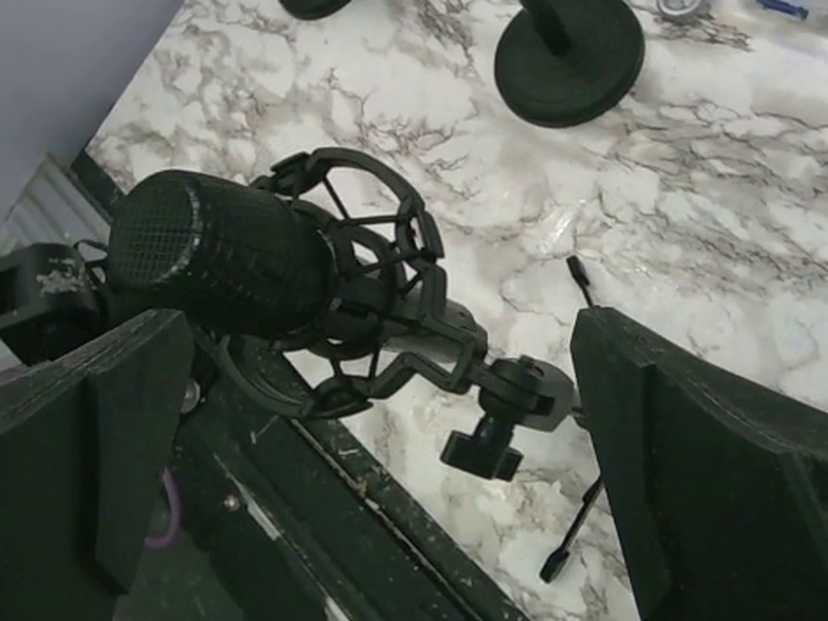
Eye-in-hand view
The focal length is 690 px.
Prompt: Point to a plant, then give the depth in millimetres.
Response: I don't see any plant in this image.

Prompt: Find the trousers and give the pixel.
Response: I can't find the trousers in this picture.

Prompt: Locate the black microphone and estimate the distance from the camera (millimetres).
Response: <220, 255>, 179 mm

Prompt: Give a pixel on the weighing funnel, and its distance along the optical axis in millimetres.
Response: I can't tell, because I don't see any weighing funnel.

